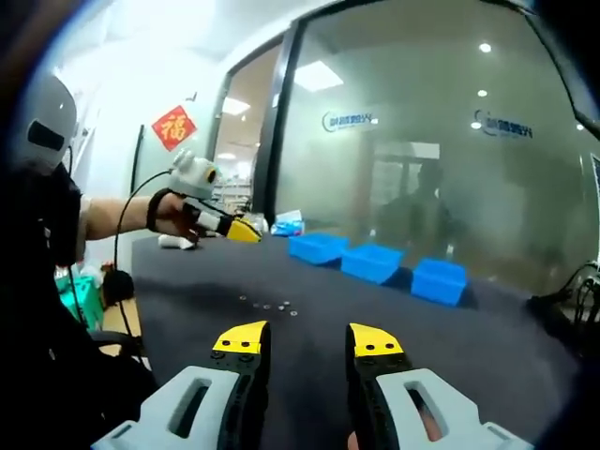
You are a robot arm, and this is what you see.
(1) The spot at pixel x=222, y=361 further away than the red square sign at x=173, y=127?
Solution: no
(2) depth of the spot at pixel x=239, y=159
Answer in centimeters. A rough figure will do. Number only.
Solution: 139
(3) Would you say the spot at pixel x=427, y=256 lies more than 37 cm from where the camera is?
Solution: yes
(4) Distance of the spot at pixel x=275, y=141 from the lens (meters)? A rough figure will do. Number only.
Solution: 0.98
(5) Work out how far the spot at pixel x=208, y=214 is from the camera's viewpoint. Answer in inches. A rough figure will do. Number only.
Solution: 10
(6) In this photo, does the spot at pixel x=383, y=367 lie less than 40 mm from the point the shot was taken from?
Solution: no
